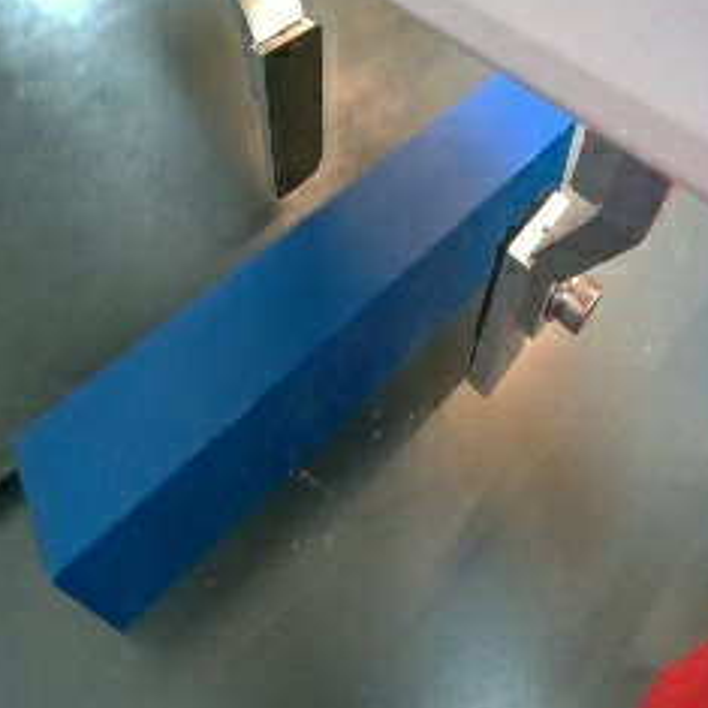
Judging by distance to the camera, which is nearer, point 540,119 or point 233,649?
point 233,649

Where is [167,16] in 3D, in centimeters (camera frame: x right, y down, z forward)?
(-7.0, -9.5, 17.5)

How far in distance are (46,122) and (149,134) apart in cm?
3.3

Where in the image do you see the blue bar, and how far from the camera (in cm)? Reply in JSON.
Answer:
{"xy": [293, 363], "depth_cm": 13.3}

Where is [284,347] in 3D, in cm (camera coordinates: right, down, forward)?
(-2.0, -0.1, 13.5)

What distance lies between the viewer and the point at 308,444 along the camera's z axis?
0.157 meters

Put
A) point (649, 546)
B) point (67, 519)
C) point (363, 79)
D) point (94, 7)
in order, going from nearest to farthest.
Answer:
point (67, 519)
point (649, 546)
point (94, 7)
point (363, 79)

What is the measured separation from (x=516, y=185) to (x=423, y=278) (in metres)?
0.046

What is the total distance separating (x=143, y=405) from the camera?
0.129 metres

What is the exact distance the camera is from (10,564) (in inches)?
5.85

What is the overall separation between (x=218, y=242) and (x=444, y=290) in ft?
0.286

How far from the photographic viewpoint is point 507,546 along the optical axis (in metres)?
0.142

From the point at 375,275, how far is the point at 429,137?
2.24 inches

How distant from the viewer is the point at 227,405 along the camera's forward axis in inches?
5.02

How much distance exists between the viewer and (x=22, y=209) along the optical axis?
6.16 inches

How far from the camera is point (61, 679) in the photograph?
0.133 meters

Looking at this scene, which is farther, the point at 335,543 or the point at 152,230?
the point at 152,230

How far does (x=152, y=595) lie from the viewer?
0.138 m
